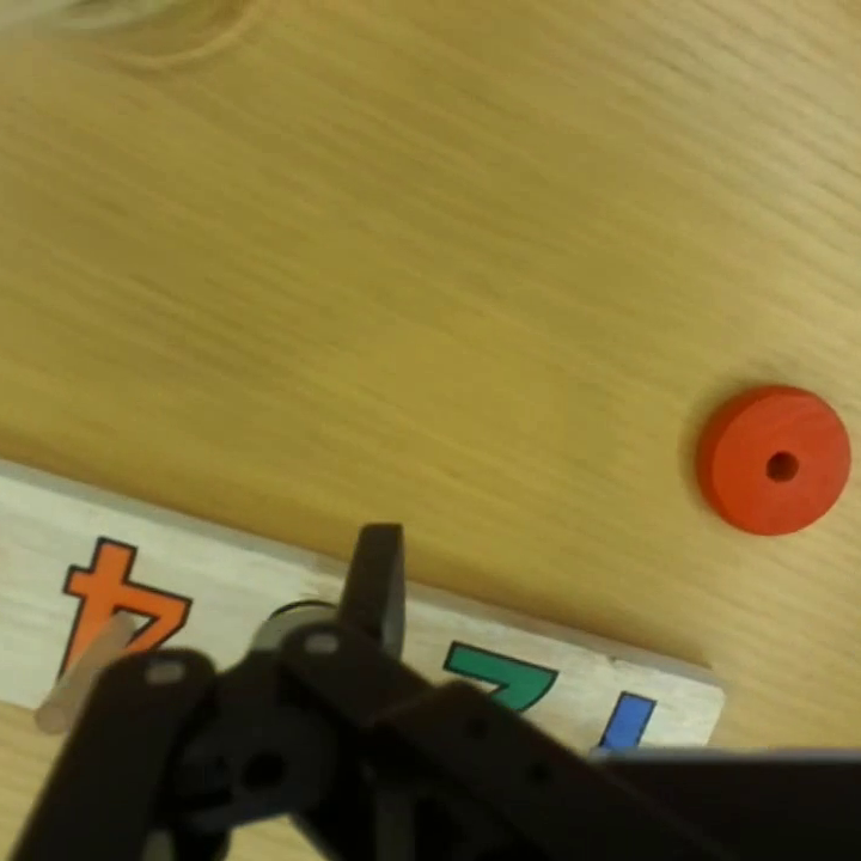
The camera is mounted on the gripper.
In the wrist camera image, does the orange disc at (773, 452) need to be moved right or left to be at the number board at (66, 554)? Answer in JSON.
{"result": "left"}
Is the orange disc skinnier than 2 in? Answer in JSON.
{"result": true}
